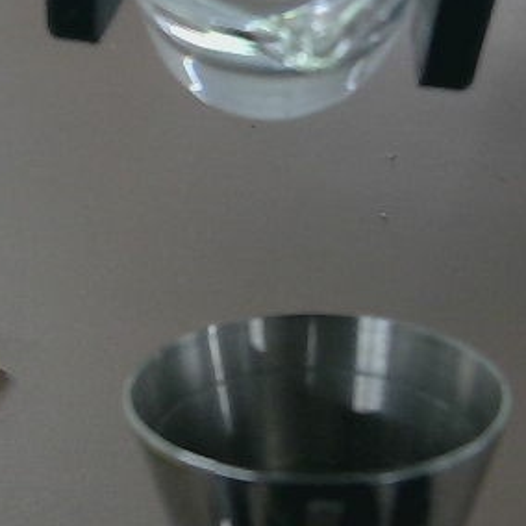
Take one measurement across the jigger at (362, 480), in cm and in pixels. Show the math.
True size: about 3.8 cm
Edge pixels: (156, 480), (480, 480)
Apparent size = 480 - 156 = 324 px
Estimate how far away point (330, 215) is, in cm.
47.2
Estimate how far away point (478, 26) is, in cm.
16.7
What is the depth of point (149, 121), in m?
0.573
